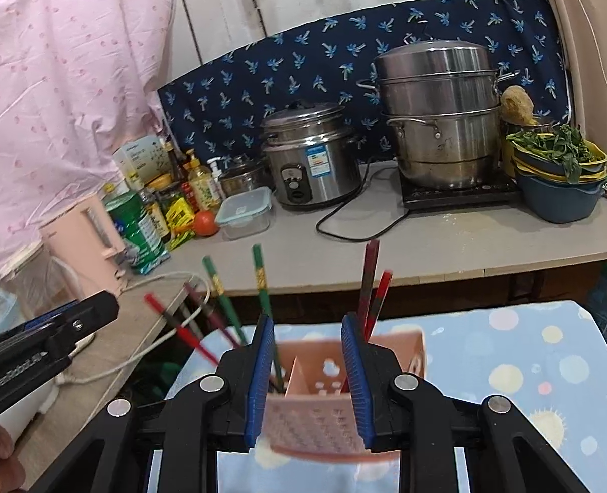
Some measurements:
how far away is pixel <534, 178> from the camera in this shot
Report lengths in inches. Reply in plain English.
The camera depth at pixel <534, 178> is 18.8 inches.

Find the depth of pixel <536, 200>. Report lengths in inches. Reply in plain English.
The camera is separated from pixel <536, 200> by 19.8 inches.

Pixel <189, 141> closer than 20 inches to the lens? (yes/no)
no

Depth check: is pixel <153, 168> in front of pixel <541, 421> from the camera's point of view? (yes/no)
no

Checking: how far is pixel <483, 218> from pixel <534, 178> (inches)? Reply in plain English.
The estimated distance from pixel <534, 178> to pixel <483, 218> is 5.8 inches.

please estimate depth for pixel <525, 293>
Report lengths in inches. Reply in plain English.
Looking through the camera, pixel <525, 293> is about 23.6 inches away.

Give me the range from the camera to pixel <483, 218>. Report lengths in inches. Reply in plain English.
Pixel <483, 218> lies at roughly 23.0 inches from the camera.

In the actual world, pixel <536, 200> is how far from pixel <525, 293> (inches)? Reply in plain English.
Going straight from pixel <536, 200> to pixel <525, 293> covers 9.3 inches.

